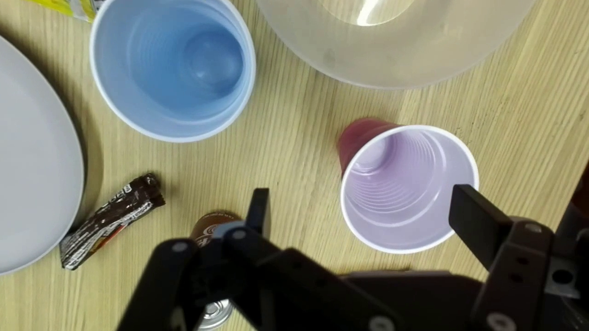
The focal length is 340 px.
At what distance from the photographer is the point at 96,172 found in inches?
13.22

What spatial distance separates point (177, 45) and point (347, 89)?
15.4 cm

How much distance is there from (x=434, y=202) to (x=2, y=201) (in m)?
0.41

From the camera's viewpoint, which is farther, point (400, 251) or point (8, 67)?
point (8, 67)

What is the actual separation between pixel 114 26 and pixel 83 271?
11.66 inches

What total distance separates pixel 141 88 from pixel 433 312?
0.21 m

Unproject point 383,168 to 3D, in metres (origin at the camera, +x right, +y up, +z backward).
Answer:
(0.088, -0.004, -0.343)

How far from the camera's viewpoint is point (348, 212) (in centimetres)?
25.6

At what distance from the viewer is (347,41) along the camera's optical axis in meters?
0.30

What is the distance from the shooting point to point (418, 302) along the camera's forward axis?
0.09 metres

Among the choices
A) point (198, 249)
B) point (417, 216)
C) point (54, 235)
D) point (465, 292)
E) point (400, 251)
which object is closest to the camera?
point (465, 292)

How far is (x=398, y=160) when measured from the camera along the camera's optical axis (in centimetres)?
33.0

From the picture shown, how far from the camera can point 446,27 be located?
0.29 metres

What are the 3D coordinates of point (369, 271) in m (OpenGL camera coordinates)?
(0.083, -0.120, -0.382)

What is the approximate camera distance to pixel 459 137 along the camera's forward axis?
1.113 feet

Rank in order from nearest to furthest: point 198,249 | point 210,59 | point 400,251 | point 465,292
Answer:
point 465,292 < point 198,249 < point 400,251 < point 210,59

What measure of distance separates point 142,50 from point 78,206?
196 mm

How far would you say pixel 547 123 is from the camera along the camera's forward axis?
337 millimetres

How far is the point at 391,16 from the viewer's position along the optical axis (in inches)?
11.87

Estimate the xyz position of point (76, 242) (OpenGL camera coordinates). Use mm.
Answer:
(-214, -75, -327)

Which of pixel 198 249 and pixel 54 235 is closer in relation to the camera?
pixel 198 249

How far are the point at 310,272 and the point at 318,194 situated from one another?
264 mm
